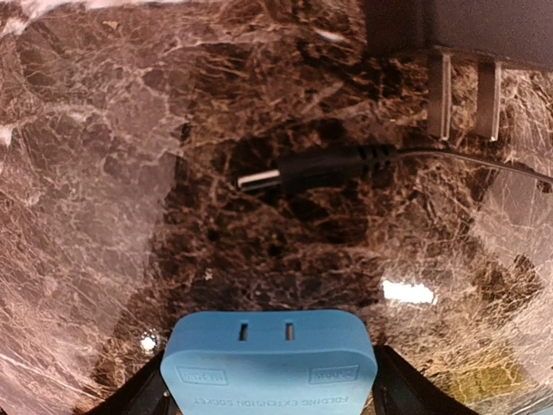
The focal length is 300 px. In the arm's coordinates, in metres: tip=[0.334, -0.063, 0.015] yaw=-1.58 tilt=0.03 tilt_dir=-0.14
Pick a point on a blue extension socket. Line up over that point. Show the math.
Blue extension socket: pixel (263, 362)
Going straight down, the gripper lands at: (276, 365)
Offset right in the picture ~ -0.003 m
Offset up in the picture ~ 0.023 m
Picture right, in the arm's axes = (cos(yaw), sin(yaw)) = (cos(-1.58), sin(-1.58)) = (-0.009, -1.000)
Picture up, in the arm's axes = (-sin(yaw), cos(yaw)) = (1.000, -0.009)
Move = offset right * picture right + offset up * picture up = -0.003 * (-0.009, -1.000) + 0.023 * (1.000, -0.009) = (0.023, 0.003) m
Goal = tip + move = (0.334, -0.063) + (0.023, 0.003) = (0.357, -0.060) m
Distance to move = sqrt(0.023**2 + 0.003**2) = 0.023 m
Lined up already (within 0.02 m)? 0.023 >= 0.02, so no
